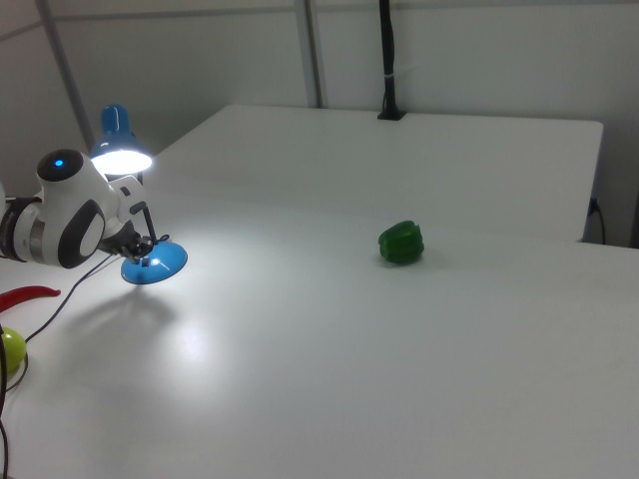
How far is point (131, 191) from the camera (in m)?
1.07
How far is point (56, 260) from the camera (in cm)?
92.3
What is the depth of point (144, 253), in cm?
118.4
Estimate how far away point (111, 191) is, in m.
1.03
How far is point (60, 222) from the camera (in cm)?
91.3
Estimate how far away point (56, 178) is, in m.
0.91
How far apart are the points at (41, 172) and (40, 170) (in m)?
0.005
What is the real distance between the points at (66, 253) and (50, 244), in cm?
2.6
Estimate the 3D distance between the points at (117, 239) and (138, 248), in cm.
10.5
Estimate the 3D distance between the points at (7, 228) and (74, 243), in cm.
10.4
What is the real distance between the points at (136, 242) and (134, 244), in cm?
1.1
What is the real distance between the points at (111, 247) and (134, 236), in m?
0.05
